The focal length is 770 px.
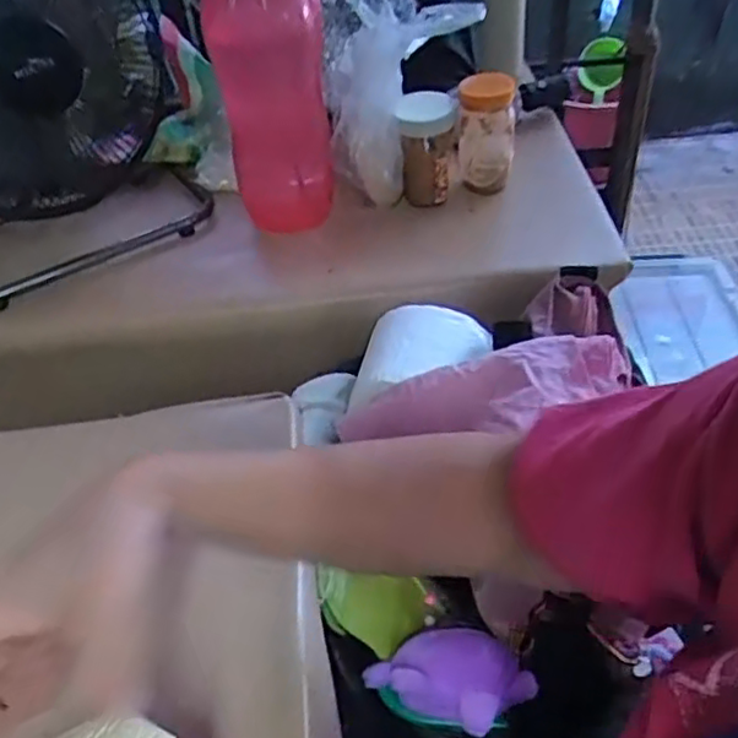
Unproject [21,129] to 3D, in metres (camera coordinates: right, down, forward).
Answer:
(-0.330, -0.227, 0.733)

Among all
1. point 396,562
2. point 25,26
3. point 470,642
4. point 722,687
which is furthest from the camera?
point 25,26

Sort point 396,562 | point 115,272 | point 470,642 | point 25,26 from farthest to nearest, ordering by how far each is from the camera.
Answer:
point 115,272 → point 25,26 → point 470,642 → point 396,562

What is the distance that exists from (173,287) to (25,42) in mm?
249

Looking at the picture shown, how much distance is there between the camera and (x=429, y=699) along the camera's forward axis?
0.530m

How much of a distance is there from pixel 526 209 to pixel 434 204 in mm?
334

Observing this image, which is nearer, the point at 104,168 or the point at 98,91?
the point at 104,168

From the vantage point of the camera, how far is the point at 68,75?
28.01 inches

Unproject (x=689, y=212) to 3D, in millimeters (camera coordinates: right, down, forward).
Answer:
(1044, -509, 2517)

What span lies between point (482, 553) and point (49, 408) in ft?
1.807

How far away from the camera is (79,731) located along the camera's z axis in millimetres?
355

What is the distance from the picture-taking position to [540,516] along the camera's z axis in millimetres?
383

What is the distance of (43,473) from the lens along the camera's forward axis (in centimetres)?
53.4

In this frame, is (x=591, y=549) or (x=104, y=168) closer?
(x=591, y=549)

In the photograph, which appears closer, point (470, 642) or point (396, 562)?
point (396, 562)

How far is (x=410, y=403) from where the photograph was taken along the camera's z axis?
0.624m

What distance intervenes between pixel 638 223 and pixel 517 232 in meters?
1.539

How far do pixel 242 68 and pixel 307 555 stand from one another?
493 millimetres

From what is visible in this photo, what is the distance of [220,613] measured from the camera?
0.452 meters

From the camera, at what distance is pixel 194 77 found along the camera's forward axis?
3.456 ft

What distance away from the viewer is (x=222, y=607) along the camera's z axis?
0.454 metres

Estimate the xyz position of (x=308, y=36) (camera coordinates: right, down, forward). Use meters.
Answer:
(-0.056, -0.308, 0.715)

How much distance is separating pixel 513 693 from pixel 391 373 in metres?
0.254
